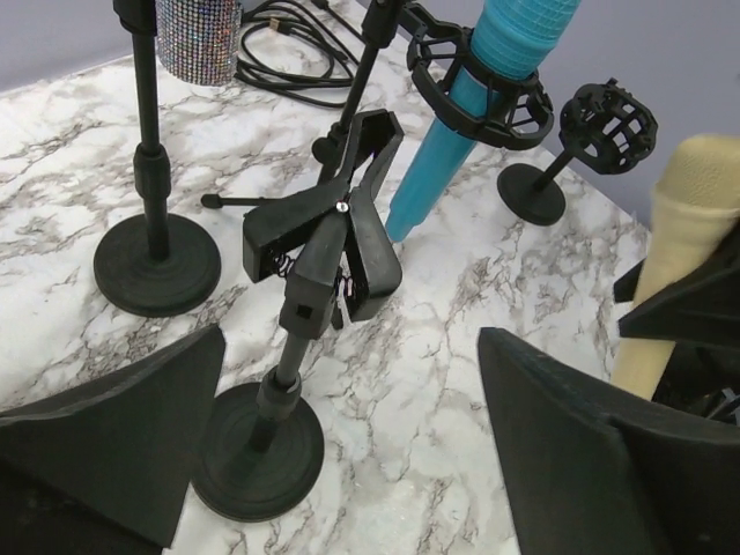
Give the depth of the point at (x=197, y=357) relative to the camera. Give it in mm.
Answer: 126
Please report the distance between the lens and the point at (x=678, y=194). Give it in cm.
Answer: 25.1
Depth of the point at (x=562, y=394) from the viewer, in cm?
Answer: 8.9
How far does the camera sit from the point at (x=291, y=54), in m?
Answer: 0.665
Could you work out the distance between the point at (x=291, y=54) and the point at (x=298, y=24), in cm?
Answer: 7.2
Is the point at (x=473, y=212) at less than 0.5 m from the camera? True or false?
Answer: false
